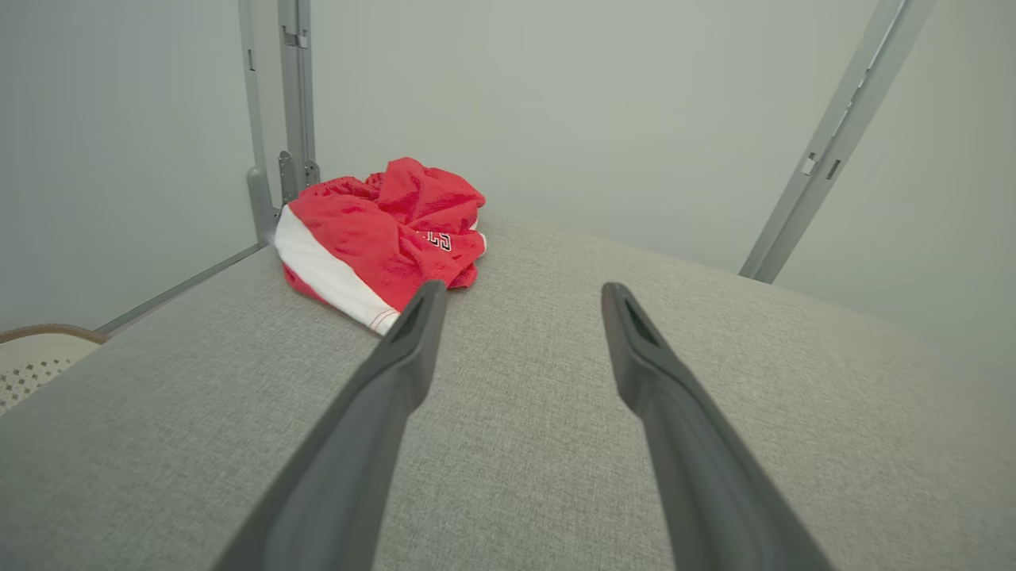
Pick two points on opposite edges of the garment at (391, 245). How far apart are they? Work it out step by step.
Physical size ≈ 18.2 cm
Endpoints: (286, 278), (476, 220)
Apparent size = √((476 − 286)² + (278 − 220)²) = 199 px
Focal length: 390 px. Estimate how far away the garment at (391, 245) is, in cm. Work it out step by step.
Distance from the camera = focal length × physical size / apparent size = 390 × 18.2 / 199 = 35.7 cm
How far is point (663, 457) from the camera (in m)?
0.069
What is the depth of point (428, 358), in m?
0.086
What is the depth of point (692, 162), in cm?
70.7
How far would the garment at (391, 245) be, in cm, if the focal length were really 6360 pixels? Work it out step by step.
Distance from the camera = focal length × physical size / apparent size = 6360 × 18.2 / 199 = 581.7 cm
